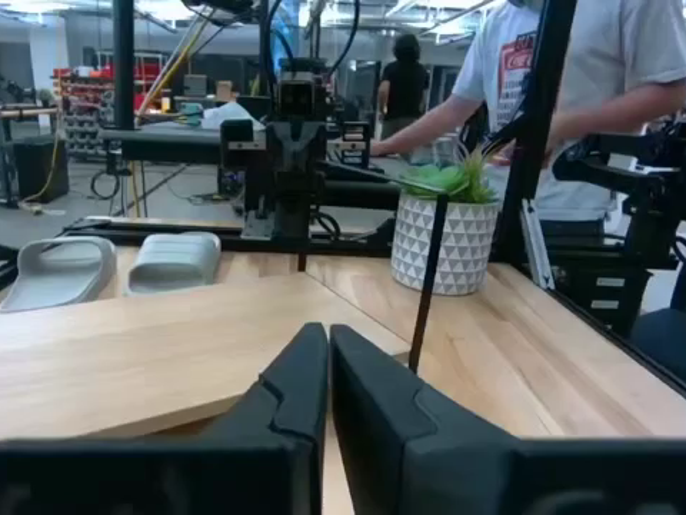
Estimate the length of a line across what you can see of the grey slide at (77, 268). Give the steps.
Real size ≈ 11.2 cm
Edges: (17, 277), (115, 264)
Size in the image = √((115 − 17)² + (277 − 264)²) = 99 px
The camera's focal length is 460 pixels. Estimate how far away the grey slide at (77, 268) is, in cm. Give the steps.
Depth = focal length × real size ÷ size in the image = 460 × 11.2 ÷ 99 = 52.0 cm
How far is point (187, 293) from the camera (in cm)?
44.5
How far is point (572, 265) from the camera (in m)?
0.746
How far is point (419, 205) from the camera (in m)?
0.605
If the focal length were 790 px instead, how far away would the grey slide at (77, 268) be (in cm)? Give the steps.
Depth = focal length × real size ÷ size in the image = 790 × 11.2 ÷ 99 = 89.4 cm
